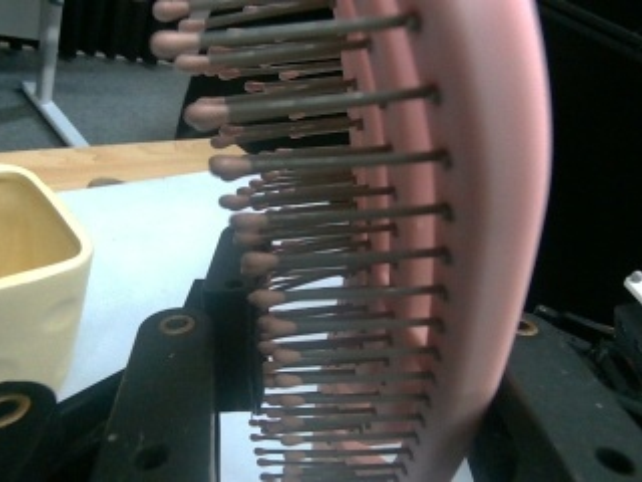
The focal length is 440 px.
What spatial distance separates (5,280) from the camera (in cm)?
15.9

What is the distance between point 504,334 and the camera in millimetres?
61

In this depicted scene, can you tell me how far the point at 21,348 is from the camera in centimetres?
18.3

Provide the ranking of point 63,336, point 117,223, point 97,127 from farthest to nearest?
point 97,127 → point 117,223 → point 63,336

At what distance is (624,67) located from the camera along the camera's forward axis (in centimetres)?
90.5

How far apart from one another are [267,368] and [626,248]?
107.3 cm

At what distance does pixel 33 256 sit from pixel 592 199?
3.388ft

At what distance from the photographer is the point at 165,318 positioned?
74 mm

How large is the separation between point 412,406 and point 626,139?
1.057 meters

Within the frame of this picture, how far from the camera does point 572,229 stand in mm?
985

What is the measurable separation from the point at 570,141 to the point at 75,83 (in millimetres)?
1852

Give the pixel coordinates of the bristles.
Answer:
(328, 252)

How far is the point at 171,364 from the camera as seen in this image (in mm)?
63

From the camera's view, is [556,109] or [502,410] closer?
[502,410]

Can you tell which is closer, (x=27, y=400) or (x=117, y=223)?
(x=27, y=400)

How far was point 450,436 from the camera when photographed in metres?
0.070

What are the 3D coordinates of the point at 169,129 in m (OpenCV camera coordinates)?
(-0.660, -0.485, 1.840)

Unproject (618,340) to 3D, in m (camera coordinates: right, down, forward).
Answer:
(0.196, 0.066, 0.306)
